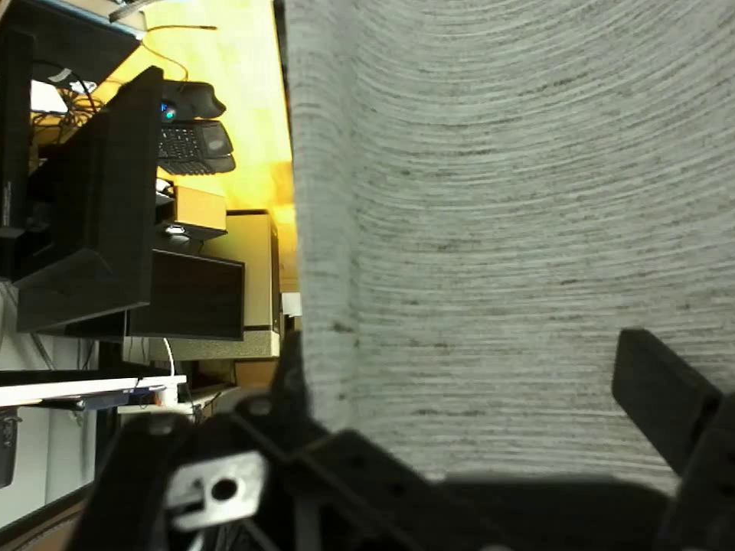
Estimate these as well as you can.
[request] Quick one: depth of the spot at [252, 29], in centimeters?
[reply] 118 cm
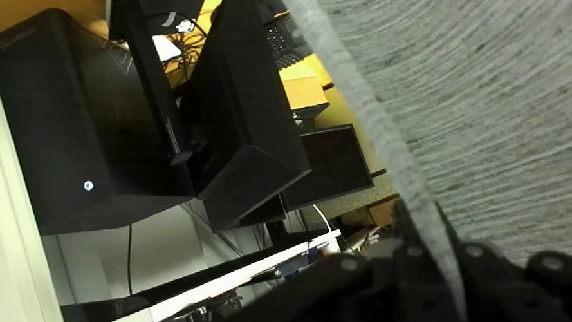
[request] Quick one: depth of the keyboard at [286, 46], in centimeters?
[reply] 166 cm
